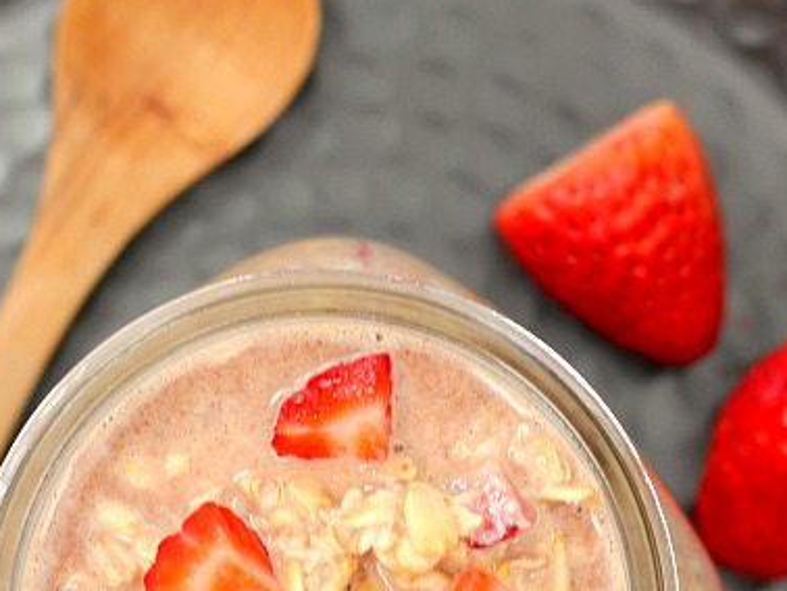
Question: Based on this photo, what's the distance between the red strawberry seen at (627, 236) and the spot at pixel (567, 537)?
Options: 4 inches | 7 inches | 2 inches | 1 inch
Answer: 2 inches

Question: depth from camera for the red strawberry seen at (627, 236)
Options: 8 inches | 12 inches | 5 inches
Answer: 12 inches

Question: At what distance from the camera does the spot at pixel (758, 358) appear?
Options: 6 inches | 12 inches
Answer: 12 inches

